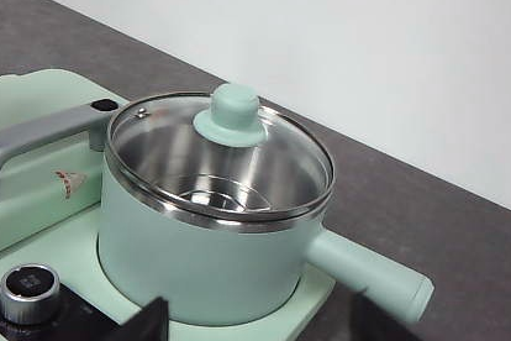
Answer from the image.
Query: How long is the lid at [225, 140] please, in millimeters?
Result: Somewhere around 152 millimetres.
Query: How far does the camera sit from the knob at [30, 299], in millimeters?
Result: About 324 millimetres from the camera.
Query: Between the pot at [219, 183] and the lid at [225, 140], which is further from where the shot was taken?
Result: The pot sits farther back.
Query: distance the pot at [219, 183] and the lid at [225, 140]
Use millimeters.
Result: About 86 millimetres apart.
